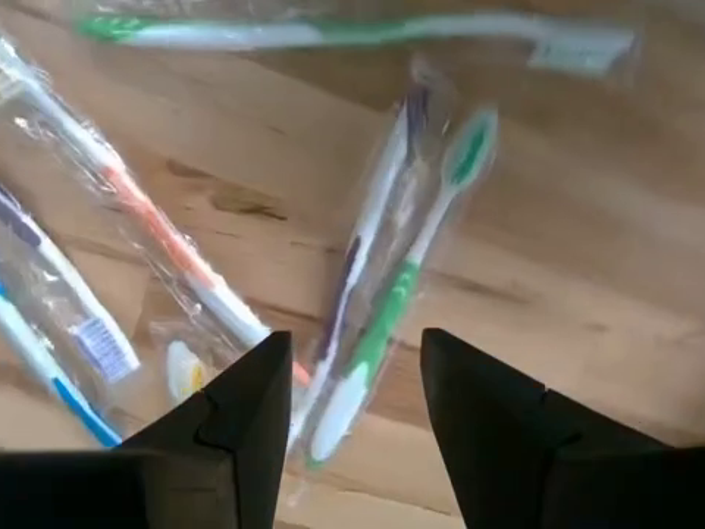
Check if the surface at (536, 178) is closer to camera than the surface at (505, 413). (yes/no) No.
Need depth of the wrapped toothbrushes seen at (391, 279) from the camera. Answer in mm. 207 mm.
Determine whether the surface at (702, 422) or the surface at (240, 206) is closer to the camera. The surface at (240, 206).
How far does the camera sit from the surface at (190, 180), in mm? 182 mm.
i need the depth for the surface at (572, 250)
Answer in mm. 210 mm.
